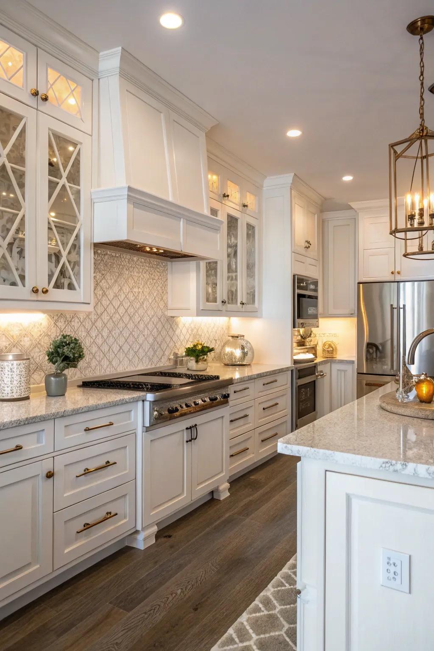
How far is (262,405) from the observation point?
4211 mm

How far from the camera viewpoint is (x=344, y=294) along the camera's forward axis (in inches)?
237

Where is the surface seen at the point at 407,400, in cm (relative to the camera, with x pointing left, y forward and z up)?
(-90, 218, -35)

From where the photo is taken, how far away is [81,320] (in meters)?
3.03

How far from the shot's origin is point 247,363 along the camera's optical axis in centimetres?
448

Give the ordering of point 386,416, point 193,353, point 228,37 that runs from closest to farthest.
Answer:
point 386,416
point 228,37
point 193,353

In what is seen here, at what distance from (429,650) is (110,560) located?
172 centimetres

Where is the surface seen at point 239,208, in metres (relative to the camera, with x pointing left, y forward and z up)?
(-0.21, 4.48, 1.12)

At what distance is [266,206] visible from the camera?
4.94 metres

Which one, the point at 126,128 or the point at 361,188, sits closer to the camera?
the point at 126,128

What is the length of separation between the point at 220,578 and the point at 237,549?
336 mm

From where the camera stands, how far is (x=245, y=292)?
4645 mm

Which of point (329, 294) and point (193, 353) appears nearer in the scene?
point (193, 353)

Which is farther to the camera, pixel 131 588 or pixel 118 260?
pixel 118 260

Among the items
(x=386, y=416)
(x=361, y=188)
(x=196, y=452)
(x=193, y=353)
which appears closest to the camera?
(x=386, y=416)

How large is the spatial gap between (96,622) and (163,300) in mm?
2362

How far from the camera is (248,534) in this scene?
291 centimetres

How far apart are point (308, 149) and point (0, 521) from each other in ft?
11.8

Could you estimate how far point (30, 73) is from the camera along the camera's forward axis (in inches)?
92.0

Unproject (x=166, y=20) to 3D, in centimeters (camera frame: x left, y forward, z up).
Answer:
(25, 234, 154)

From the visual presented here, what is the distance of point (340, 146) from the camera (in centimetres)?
395

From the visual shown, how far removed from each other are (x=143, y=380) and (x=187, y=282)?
1.00 m

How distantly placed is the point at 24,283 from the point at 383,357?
430 cm
